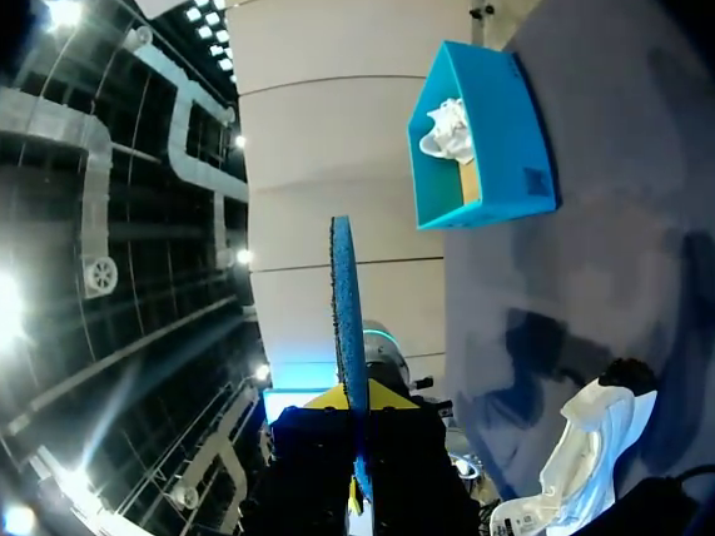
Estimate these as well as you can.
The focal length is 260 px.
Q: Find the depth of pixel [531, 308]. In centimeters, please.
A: 39.7 cm
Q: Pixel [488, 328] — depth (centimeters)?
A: 57.4 cm
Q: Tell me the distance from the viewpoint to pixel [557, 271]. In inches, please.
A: 12.7 in
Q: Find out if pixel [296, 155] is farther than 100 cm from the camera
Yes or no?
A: yes
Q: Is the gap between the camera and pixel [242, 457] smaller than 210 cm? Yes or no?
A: no
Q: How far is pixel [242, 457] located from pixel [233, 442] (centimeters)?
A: 48.8 cm
